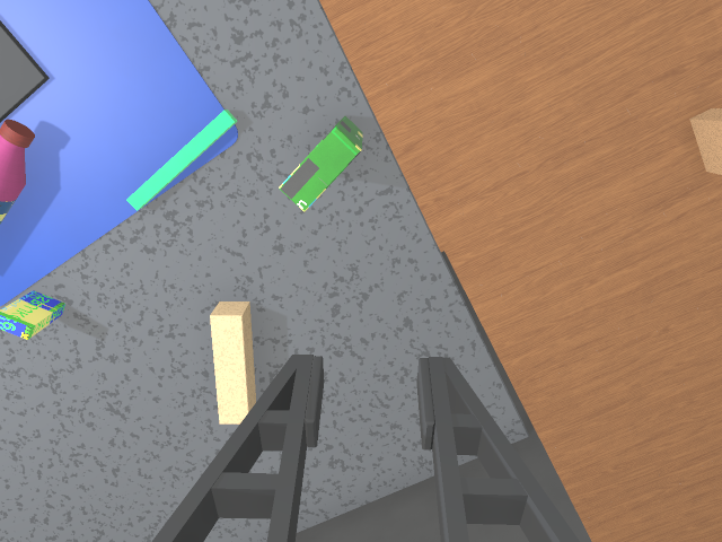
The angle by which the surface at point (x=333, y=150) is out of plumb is 90 degrees.
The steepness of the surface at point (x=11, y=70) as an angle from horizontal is 0 degrees.
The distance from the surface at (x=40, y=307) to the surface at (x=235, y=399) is 24.9 centimetres.
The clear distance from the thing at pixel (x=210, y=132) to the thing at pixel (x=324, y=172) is 8.4 centimetres.
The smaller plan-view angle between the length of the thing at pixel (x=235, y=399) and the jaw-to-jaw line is 90 degrees.
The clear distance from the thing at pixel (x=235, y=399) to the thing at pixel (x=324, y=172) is 17.9 centimetres.
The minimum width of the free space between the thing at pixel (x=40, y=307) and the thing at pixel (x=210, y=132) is 16.0 centimetres.
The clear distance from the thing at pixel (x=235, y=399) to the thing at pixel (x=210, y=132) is 14.0 centimetres.
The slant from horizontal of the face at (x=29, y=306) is 90 degrees.
